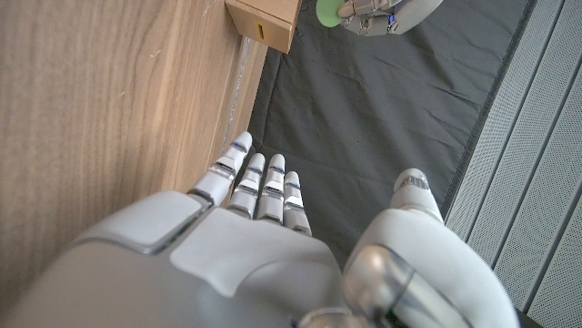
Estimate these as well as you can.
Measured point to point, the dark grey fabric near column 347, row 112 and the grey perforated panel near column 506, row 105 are 138 cm apart.
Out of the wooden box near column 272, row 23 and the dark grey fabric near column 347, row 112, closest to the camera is the wooden box.
